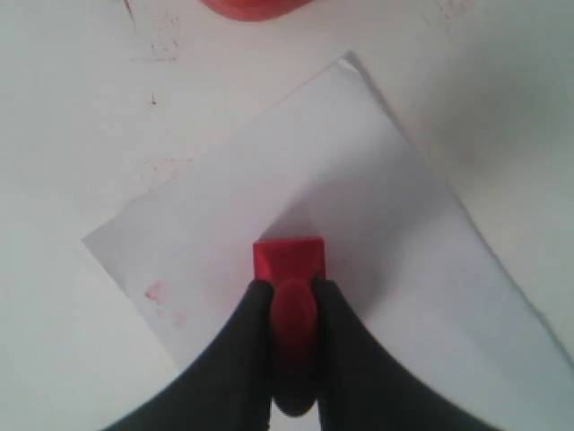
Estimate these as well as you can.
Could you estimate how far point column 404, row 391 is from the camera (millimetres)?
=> About 69 millimetres.
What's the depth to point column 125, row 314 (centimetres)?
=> About 14.9 centimetres.
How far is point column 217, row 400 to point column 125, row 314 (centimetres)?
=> About 9.4 centimetres.
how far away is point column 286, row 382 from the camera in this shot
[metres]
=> About 0.099 metres.
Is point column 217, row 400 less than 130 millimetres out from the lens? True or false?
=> True.
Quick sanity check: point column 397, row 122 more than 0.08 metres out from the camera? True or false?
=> True.
